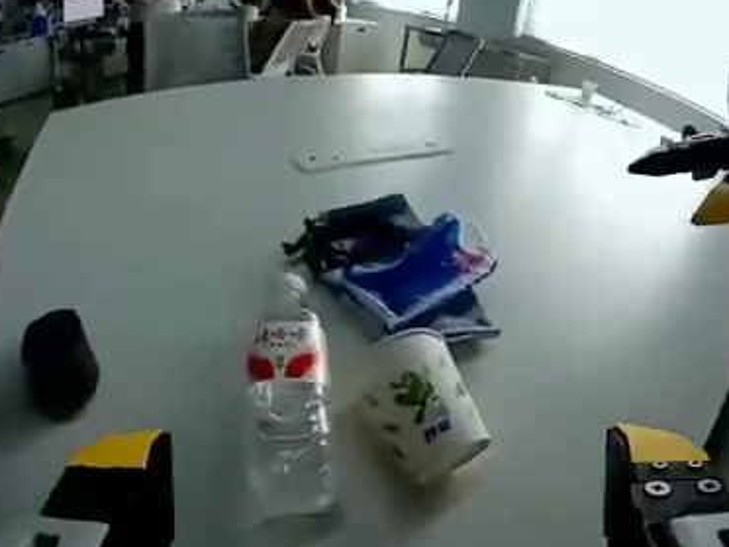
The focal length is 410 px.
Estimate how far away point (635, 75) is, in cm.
209.0
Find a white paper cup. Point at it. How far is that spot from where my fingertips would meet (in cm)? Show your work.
Where the fingertips would meet: at (380, 413), depth ≈ 12.4 cm
White paper cup: at (420, 408), depth ≈ 22.0 cm
Forward = object depth - fingertip depth = 22.0 - 12.4 = 9.6 cm
Right of the fingertips ≈ 2.0 cm
Down from the fingertips ≈ 3.6 cm
Distance = sqrt(forward^2 + right^2 + down^2) = sqrt(9.6^2 + 2.0^2 + 3.6^2) = 10.4 cm
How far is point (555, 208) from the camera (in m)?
0.59
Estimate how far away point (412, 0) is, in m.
3.50
